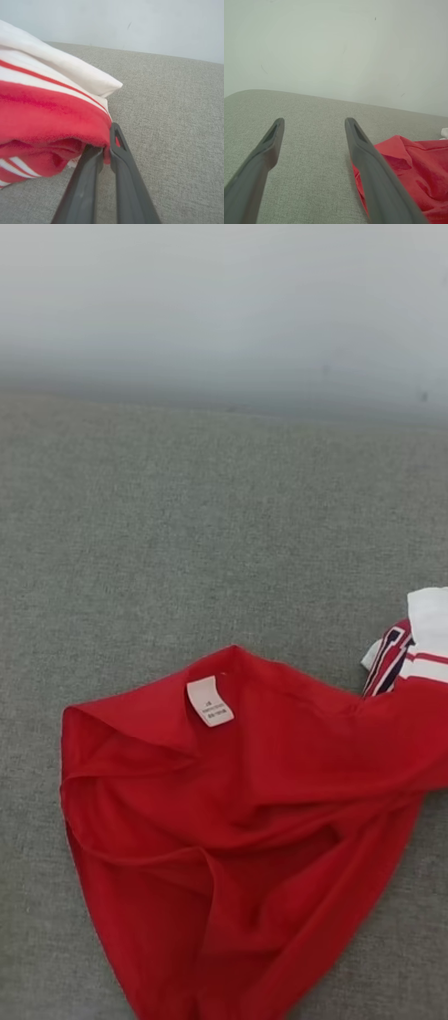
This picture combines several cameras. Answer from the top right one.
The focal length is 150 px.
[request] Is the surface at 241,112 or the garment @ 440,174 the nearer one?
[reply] The garment @ 440,174.
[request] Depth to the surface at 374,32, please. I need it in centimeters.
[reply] Depth: 54.3 cm.
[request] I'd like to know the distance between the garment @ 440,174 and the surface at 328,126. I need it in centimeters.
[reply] Best guess: 19.1 cm.
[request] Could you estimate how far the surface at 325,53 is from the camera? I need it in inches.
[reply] 22.3 in from the camera.
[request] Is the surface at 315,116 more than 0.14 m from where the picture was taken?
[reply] Yes
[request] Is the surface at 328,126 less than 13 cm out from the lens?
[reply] No
